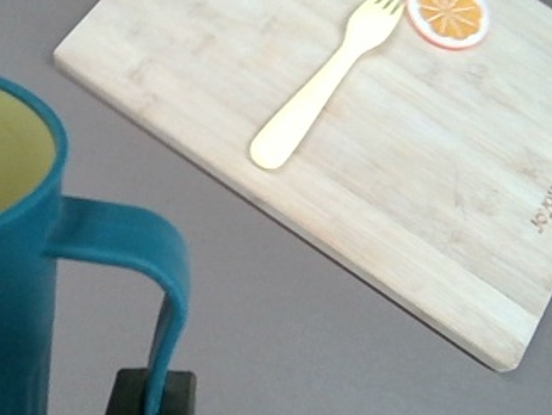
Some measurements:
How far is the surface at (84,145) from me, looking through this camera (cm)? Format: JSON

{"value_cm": 39.1}

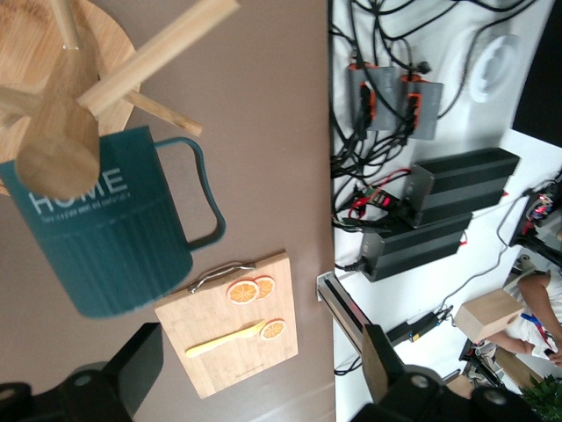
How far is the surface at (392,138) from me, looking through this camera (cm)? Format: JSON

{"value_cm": 57.0}

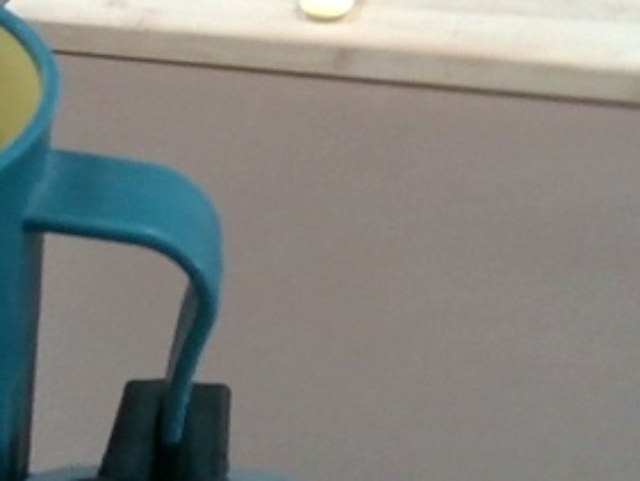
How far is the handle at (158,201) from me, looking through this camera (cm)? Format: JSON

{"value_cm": 12.1}

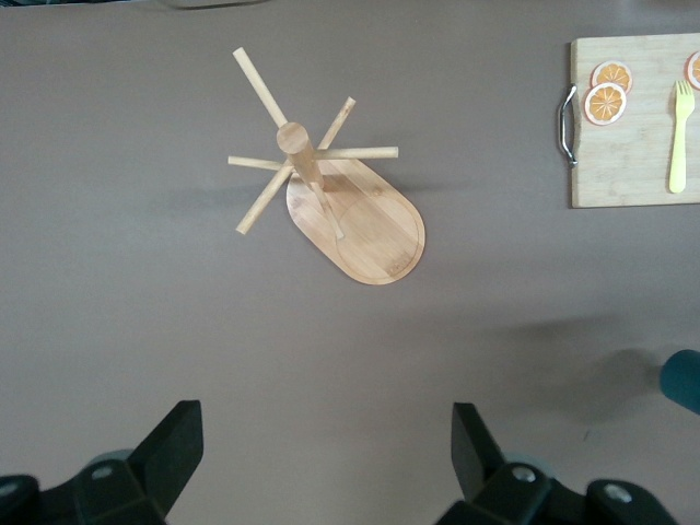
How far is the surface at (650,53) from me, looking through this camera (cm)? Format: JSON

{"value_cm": 59.8}

